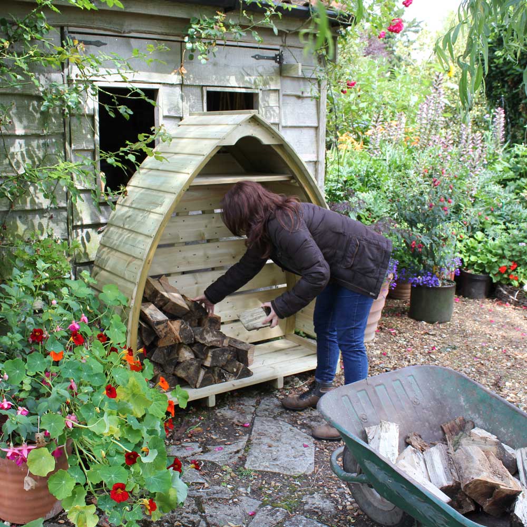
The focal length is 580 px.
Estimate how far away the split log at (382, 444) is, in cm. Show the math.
Edges: (392, 422), (392, 463)
Actual size ~ 18.9 cm
Size in the image = 463 - 422 = 41 px
Depth = focal length * actual size / size in the image = 580 * 18.9 / 41 = 267.4 cm
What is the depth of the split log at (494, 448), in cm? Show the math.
Edges: (464, 435), (517, 468)
Actual size ~ 28.0 cm
Size in the image = sqrt((517 - 464)**2 + (468 - 435)**2) = 62 px
Depth = focal length * actual size / size in the image = 580 * 28.0 / 62 = 261.9 cm
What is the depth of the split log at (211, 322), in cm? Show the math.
Edges: (199, 322), (221, 322)
Actual size ~ 14.7 cm
Size in the image = 221 - 199 = 22 px
Depth = focal length * actual size / size in the image = 580 * 14.7 / 22 = 387.5 cm
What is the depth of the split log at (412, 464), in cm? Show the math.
Edges: (398, 456), (429, 480)
Actual size ~ 17.7 cm
Size in the image = sqrt((429 - 398)**2 + (480 - 456)**2) = 39 px
Depth = focal length * actual size / size in the image = 580 * 17.7 / 39 = 263.2 cm
